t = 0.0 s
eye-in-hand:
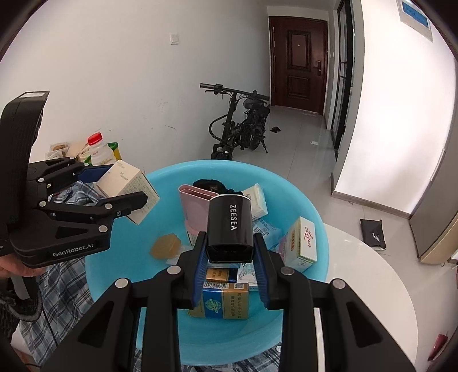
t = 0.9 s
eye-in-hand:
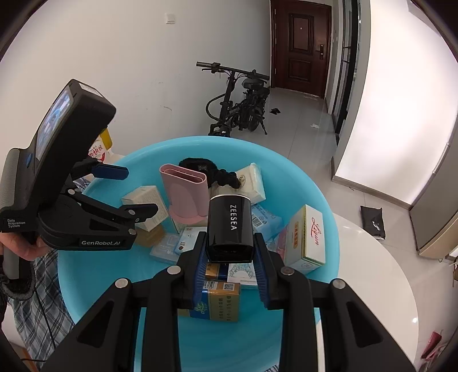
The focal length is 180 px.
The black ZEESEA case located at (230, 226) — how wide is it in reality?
Roughly 2.9 cm
